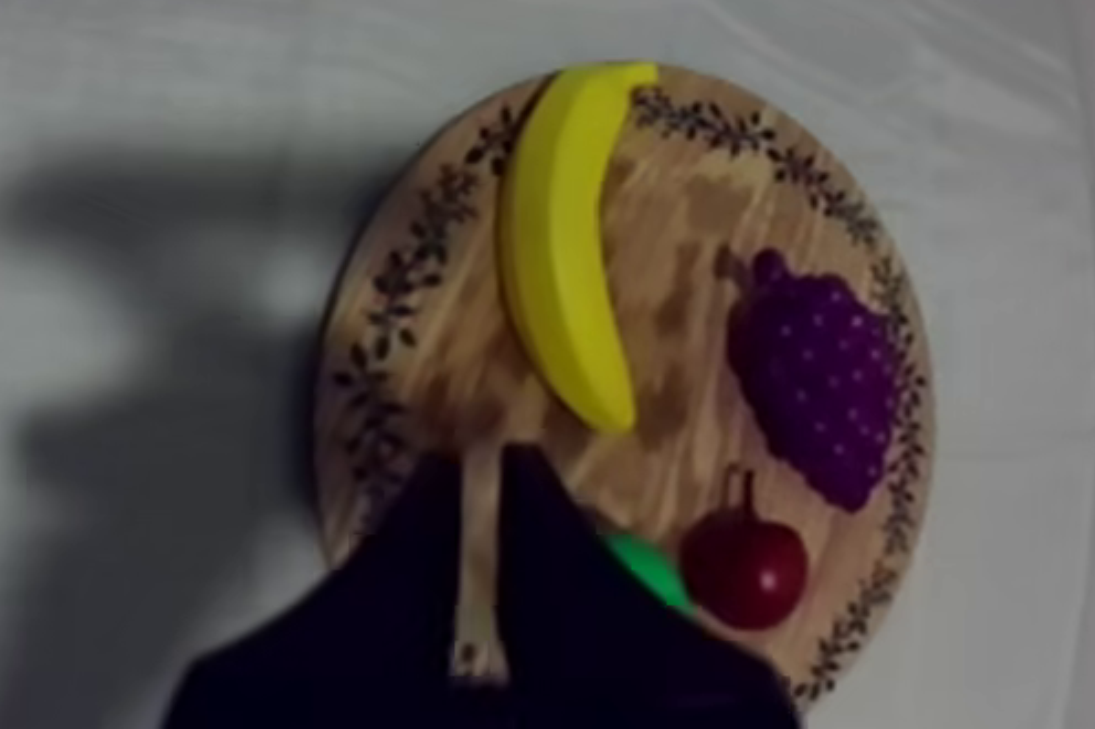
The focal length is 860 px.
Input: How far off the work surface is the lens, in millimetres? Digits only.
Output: 296
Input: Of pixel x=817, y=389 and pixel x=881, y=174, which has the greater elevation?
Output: pixel x=817, y=389
